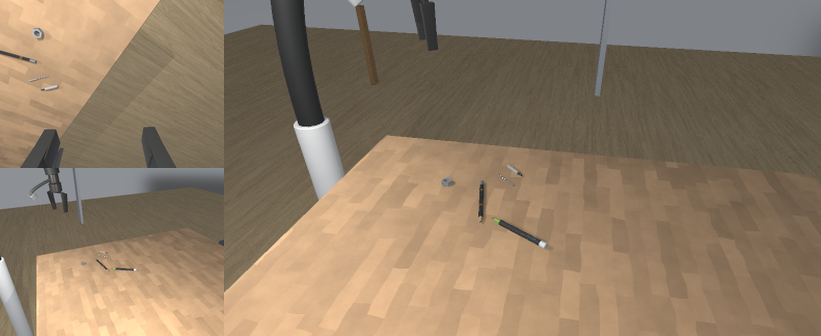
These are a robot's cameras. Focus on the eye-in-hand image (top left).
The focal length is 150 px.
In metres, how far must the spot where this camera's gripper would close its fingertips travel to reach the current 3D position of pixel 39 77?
0.338

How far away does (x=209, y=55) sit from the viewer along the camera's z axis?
1210mm

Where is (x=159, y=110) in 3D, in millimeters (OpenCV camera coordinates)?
(502, 282, 1565)

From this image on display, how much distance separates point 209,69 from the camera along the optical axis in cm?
128.6

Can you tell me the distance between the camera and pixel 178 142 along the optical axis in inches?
75.91

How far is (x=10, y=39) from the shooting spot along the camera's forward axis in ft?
1.135

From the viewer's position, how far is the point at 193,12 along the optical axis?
1016 millimetres

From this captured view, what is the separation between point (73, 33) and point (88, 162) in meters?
2.212

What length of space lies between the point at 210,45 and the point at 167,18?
43.9 cm

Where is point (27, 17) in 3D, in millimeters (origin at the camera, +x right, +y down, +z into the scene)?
(-185, -144, 320)

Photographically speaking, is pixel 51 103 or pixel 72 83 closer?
pixel 72 83

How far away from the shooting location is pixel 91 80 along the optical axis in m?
0.422

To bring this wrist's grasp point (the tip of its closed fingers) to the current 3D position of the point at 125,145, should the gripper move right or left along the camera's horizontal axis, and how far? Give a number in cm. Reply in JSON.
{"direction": "right", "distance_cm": 18.0}

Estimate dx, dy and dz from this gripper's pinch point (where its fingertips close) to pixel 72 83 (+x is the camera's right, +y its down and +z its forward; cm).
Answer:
(-10.4, -5.0, 28.6)

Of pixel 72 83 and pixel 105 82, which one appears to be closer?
pixel 72 83

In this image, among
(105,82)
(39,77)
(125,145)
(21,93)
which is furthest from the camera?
(125,145)

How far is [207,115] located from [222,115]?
0.179 meters

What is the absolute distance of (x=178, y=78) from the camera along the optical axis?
133.0cm

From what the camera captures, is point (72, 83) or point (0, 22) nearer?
point (0, 22)

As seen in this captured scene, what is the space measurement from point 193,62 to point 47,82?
3.985 ft

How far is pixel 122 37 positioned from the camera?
35.3 cm

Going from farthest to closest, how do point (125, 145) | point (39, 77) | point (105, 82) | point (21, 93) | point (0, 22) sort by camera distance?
point (125, 145) > point (105, 82) > point (21, 93) > point (39, 77) > point (0, 22)

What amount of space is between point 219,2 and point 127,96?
0.989 metres

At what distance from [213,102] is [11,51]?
1.773m

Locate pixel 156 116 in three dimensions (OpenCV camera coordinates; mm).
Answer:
(492, 366, 1623)

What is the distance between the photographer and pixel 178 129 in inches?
69.53
